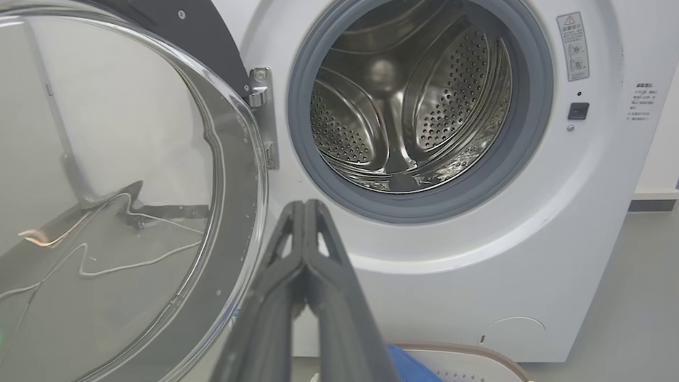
<question>the white washing machine at [487, 257] further than 0.3 metres from cam
(yes/no)</question>
<answer>yes</answer>
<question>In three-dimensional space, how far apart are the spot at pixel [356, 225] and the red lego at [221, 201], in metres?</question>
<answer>I don't see the red lego anywhere in the frame.</answer>
